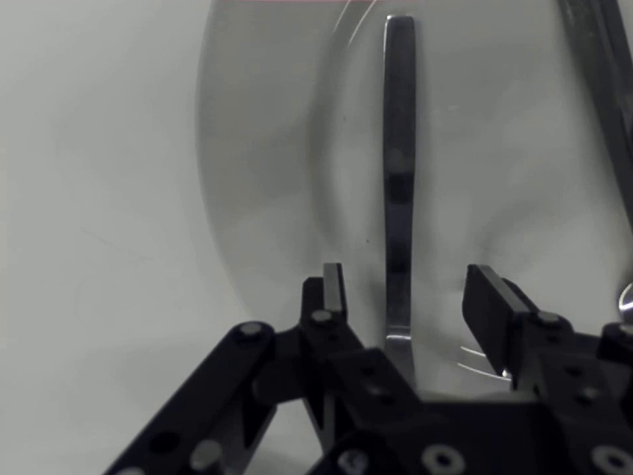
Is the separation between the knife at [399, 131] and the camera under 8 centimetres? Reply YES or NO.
NO
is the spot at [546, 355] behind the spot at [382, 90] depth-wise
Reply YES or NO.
NO
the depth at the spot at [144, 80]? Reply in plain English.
In this image, the depth of the spot at [144, 80] is roughly 19.1 centimetres.
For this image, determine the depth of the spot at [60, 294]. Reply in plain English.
Measured from the camera, the spot at [60, 294] is 22.3 centimetres away.
